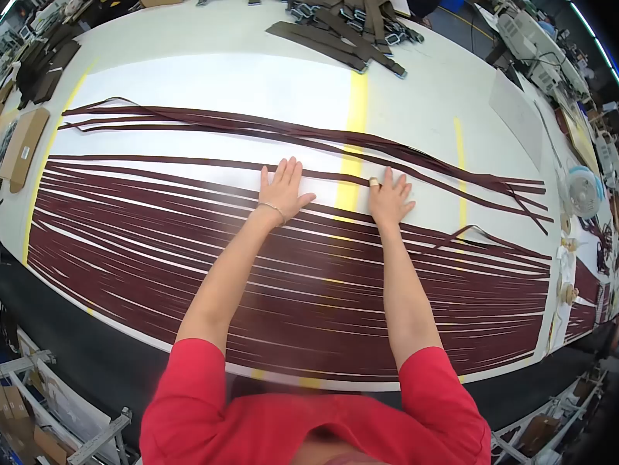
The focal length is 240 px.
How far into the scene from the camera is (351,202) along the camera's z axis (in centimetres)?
49.0

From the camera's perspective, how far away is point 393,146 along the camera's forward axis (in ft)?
1.68

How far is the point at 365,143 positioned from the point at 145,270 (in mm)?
563

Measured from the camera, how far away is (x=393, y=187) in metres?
0.47

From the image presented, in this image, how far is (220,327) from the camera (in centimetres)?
29.9

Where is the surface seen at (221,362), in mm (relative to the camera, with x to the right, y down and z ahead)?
(-109, 166, 255)

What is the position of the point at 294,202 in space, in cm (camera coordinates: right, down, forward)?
(-2.9, -5.8, 45.7)

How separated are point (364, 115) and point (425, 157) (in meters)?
0.18

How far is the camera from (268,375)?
44.0 centimetres

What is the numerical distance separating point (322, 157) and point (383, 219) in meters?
0.18

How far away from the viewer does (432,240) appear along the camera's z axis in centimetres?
49.3

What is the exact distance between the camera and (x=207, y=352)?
243 millimetres

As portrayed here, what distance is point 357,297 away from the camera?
46.4 centimetres

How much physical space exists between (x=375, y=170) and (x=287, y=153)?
0.20 m

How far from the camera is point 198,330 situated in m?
0.27

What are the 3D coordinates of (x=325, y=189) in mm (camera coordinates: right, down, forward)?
(35, -90, 492)

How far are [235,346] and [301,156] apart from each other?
42.7cm
